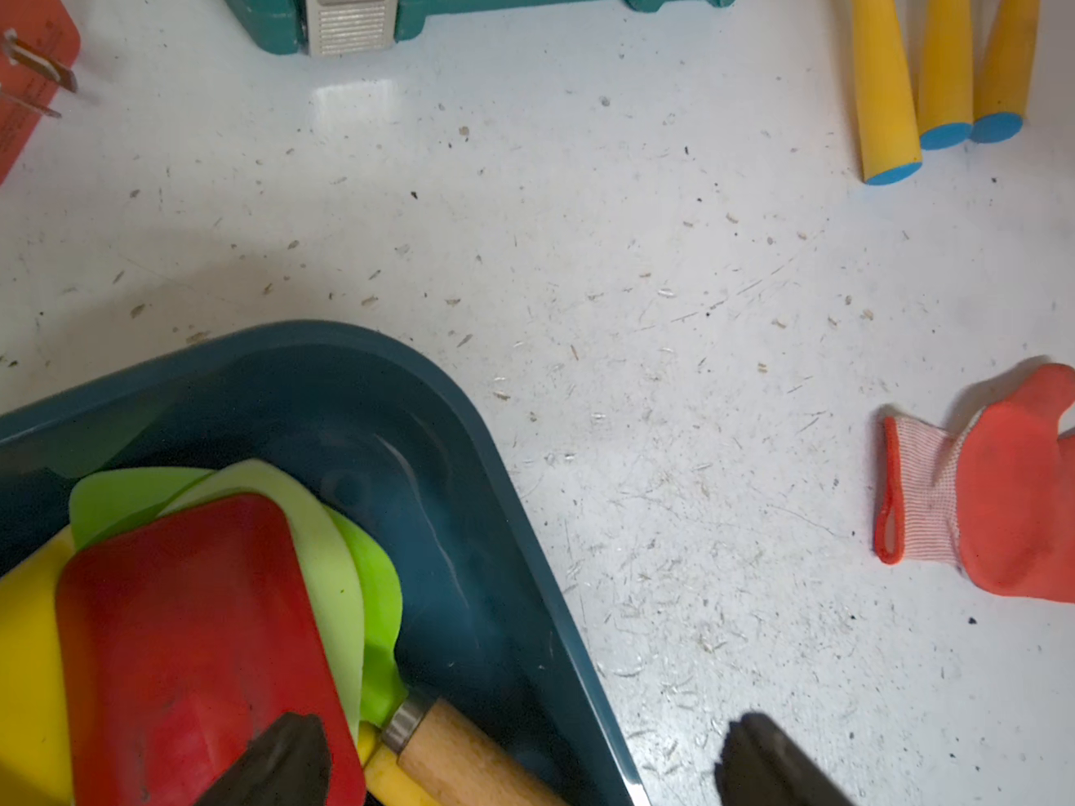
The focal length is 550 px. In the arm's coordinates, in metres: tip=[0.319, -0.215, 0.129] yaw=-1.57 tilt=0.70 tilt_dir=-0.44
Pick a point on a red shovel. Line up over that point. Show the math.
Red shovel: at (202, 663)
Where the gripper would land: (421, 623)
Offset right in the image ~ -0.063 m
Offset up in the image ~ 0.001 m
Image right, in the arm's axes = (cos(yaw), sin(yaw)) = (cos(-1.57), sin(-1.57)) = (0.001, -1.000)
Image up, in the arm's axes = (-sin(yaw), cos(yaw)) = (1.000, 0.001)
Move = offset right * image right + offset up * image up = -0.063 * (0.001, -1.000) + 0.001 * (1.000, 0.001) = (0.001, 0.063) m
New position = tip + move = (0.319, -0.215) + (0.001, 0.063) = (0.320, -0.152) m
Length of the move = sqrt(0.001**2 + 0.063**2) = 0.063 m
Lined up already (within 0.02 m)? 0.063 >= 0.02, so no
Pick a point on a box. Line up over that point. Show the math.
Box: at (288, 385)
Where the gripper would land: (421, 623)
Offset right in the image ~ -0.048 m
Offset up in the image ~ 0.075 m
Image right, in the arm's axes = (cos(yaw), sin(yaw)) = (cos(-1.57), sin(-1.57)) = (0.001, -1.000)
Image up, in the arm's axes = (-sin(yaw), cos(yaw)) = (1.000, 0.001)
Move = offset right * image right + offset up * image up = -0.048 * (0.001, -1.000) + 0.075 * (1.000, 0.001) = (0.075, 0.048) m
New position = tip + move = (0.319, -0.215) + (0.075, 0.048) = (0.394, -0.167) m
Length of the move = sqrt(0.075**2 + 0.048**2) = 0.089 m
Lined up already (within 0.02 m)? 0.089 >= 0.02, so no
